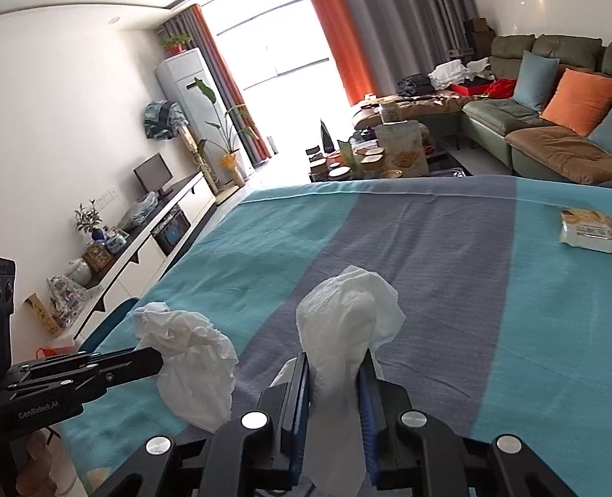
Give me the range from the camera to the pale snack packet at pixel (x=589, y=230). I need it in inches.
6.6 in
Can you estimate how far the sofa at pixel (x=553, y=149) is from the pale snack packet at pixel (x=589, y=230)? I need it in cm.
112.3 cm
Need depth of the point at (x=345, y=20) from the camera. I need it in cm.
259.2 cm
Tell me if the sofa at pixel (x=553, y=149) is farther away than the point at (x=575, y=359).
yes
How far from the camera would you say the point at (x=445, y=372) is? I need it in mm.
149 mm
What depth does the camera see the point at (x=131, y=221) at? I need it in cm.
204.2 cm
